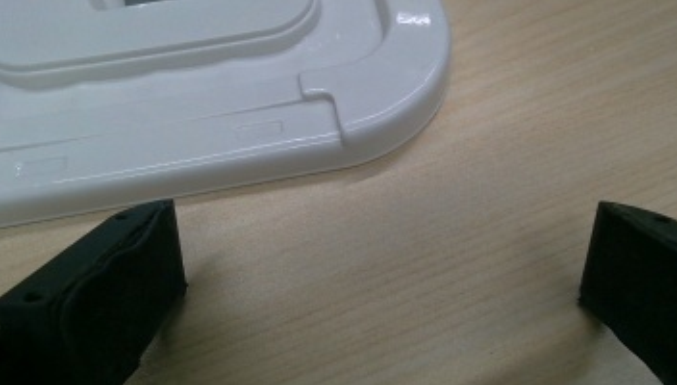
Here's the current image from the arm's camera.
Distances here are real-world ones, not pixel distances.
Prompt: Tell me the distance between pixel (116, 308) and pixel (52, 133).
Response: ~0.066 metres

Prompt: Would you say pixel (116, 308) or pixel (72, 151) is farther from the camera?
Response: Pixel (72, 151) sits farther back.

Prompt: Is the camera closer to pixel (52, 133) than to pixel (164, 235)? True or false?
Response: false

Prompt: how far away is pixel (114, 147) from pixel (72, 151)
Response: They're about 0.011 metres apart.

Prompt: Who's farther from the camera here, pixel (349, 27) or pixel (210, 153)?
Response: Probably pixel (349, 27).

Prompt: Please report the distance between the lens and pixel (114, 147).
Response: 0.106 metres or so.

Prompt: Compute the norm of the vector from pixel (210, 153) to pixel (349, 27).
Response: That's roughly 0.057 metres.

